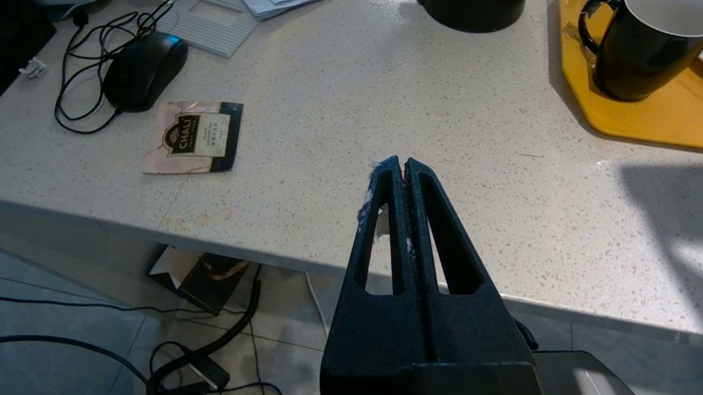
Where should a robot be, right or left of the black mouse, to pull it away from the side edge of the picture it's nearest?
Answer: Right.
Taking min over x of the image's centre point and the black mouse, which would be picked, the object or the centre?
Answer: The object.
